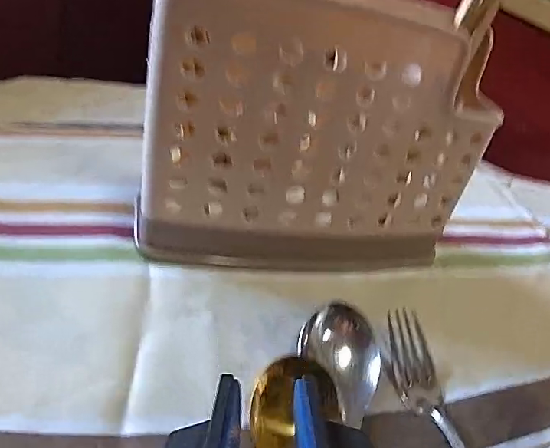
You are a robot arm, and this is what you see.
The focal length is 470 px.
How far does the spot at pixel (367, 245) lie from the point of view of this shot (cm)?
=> 26.8 cm
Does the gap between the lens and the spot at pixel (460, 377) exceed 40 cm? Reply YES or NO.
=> NO
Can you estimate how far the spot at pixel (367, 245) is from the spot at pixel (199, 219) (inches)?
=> 3.8 in
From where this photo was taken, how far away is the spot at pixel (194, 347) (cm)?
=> 20.5 cm
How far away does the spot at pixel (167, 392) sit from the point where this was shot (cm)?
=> 18.3 cm
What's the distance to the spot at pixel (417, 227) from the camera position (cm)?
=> 27.2 cm
